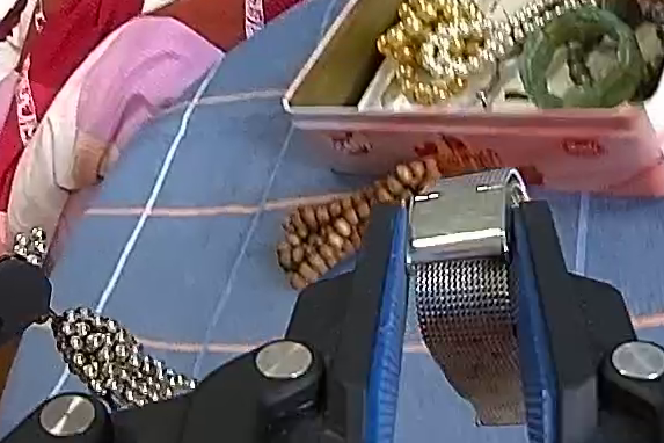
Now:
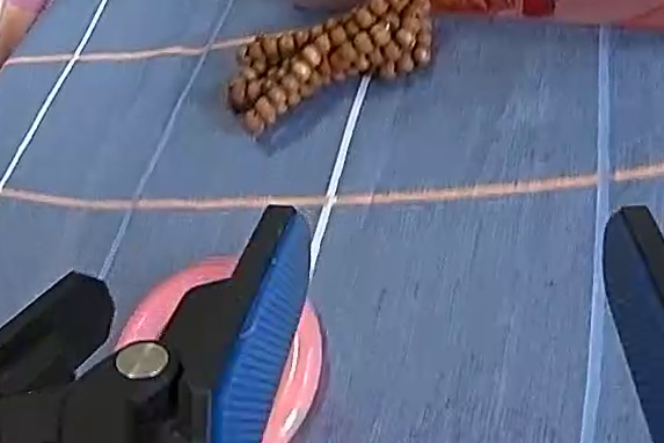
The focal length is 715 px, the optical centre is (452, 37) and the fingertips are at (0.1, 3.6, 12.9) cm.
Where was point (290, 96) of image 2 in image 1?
[328, 261]
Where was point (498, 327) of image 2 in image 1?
out of view
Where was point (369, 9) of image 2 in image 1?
[386, 189]
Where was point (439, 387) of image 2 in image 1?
out of view
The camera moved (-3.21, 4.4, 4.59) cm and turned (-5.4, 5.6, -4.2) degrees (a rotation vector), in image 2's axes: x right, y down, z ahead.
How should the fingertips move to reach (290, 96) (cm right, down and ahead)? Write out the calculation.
Match in image 1: (328, 261)
Lens distortion: too large to triangulate
Depth by eye: about 26.7 cm
Right of the camera: about -6.2 cm
Down from the camera: about 2.2 cm
From the fingertips = (right, down, depth) - fingertips = (-6.2, 2.2, 26.7) - (0.1, 3.6, 12.9) = (-6.3, -1.4, 13.8) cm
Is that point where the fingertips would close? no
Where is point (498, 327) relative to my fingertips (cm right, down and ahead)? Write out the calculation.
Match in image 1: out of view, so can't triangulate
Depth by eye: about 18.3 cm
Right of the camera: about 1.3 cm
Down from the camera: about 7.9 cm
From the fingertips = (right, down, depth) - fingertips = (1.3, 7.9, 18.3) - (0.1, 3.6, 12.9) = (1.2, 4.3, 5.4) cm
Is that point where the fingertips would close? no
